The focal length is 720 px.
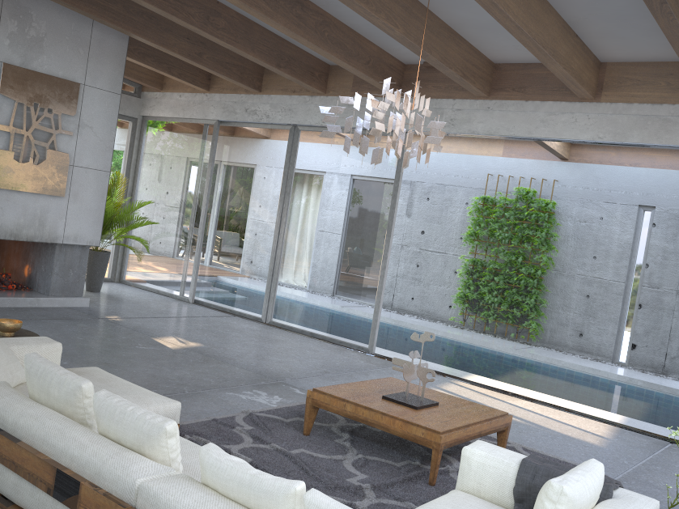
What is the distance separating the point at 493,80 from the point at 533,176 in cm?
450

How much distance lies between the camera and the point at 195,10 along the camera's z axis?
7.50 metres

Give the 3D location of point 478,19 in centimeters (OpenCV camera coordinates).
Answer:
(130, -219, 667)

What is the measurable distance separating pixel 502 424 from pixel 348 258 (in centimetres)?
427

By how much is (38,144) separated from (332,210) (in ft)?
11.6

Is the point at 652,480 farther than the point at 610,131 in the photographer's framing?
No

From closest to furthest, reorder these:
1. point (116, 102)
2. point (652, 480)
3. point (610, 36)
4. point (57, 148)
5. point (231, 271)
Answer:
point (652, 480), point (610, 36), point (57, 148), point (116, 102), point (231, 271)

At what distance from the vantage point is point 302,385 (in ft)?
21.7

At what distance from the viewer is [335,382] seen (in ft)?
22.8

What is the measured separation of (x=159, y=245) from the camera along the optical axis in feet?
37.0

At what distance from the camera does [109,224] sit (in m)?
10.4

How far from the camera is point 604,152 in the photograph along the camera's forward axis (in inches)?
447

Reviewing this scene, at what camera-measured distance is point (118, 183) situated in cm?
1044

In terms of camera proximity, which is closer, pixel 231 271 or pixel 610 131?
pixel 610 131

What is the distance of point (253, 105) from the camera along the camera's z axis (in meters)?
10.1

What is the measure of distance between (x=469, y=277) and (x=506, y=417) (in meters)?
7.33

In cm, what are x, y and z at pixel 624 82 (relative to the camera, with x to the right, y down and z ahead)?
(278, -168, 692)

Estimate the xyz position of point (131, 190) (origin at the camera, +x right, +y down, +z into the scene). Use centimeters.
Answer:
(-338, -104, 1178)

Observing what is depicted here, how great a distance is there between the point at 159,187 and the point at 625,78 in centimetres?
718

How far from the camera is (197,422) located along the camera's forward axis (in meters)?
5.06

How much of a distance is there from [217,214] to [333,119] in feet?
21.0

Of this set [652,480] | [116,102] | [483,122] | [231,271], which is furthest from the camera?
[231,271]

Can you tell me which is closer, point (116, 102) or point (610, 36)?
point (610, 36)
